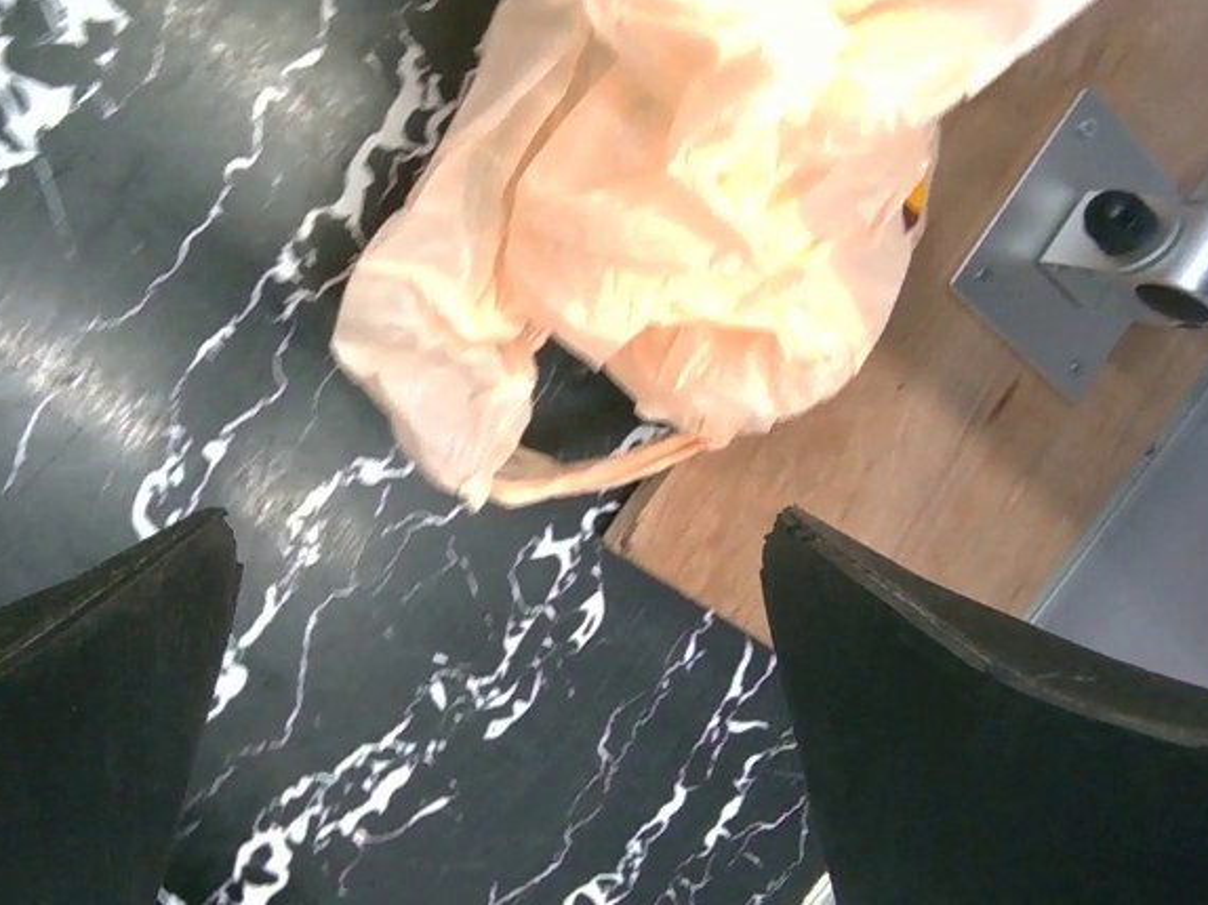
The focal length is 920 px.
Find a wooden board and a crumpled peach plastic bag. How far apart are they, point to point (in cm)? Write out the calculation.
Wooden board: at (1131, 443), depth ≈ 44.1 cm
Crumpled peach plastic bag: at (712, 148), depth ≈ 18.0 cm
Offset across the image ≈ 27.2 cm
Depth offset = 44.1 − 18.0 = 26.1 cm
Straight-line distance = √(offset across the image² + depth offset²) = √(27.2² + 26.1²) = 37.7 cm
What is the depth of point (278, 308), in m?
0.314
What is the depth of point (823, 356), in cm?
22.6
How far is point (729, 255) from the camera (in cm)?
20.1
